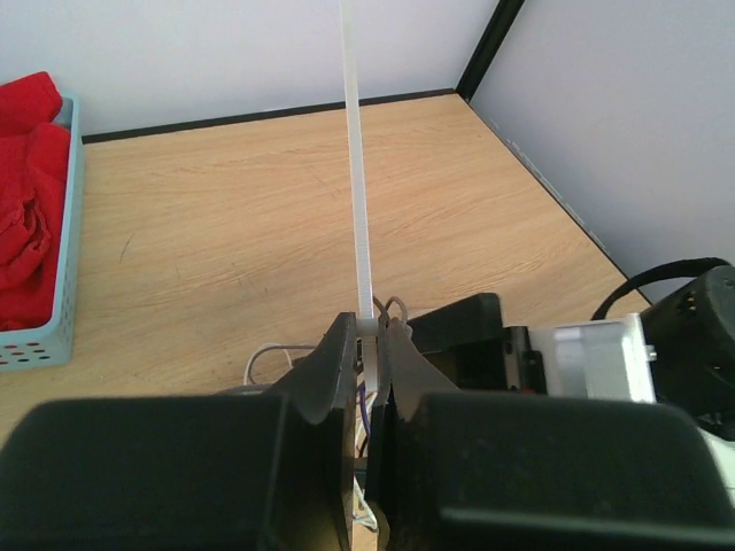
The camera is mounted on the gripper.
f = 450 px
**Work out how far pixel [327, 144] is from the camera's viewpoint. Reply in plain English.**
The camera's distance to pixel [327, 144] comes out to 67.2 cm.

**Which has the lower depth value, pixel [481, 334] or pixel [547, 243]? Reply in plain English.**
Between pixel [481, 334] and pixel [547, 243], the lens is nearest to pixel [481, 334].

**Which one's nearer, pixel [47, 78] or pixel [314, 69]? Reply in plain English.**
Measured from the camera, the closer of pixel [47, 78] and pixel [314, 69] is pixel [47, 78].

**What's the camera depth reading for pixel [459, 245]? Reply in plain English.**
Seen from the camera, pixel [459, 245] lies at a depth of 63.0 cm.

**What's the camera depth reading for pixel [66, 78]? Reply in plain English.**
Pixel [66, 78] appears at a camera distance of 51.0 cm.

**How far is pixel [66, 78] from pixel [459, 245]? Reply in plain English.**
The vector from pixel [66, 78] to pixel [459, 245] has a length of 52.3 cm.

